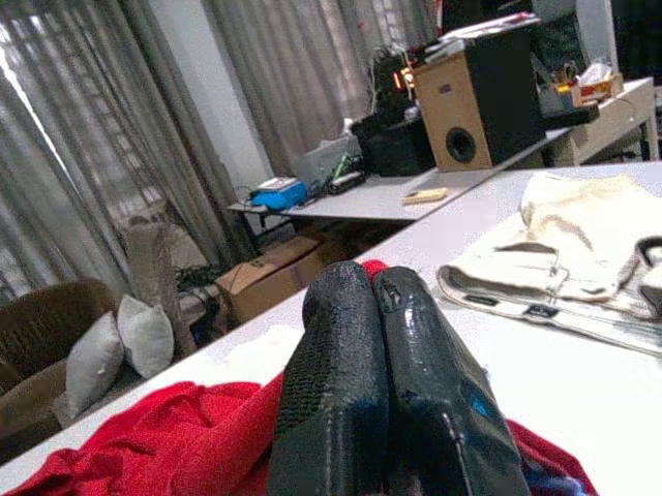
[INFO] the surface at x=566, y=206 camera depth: 69.5 cm
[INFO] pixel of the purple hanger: not found
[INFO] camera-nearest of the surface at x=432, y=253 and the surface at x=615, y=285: the surface at x=615, y=285
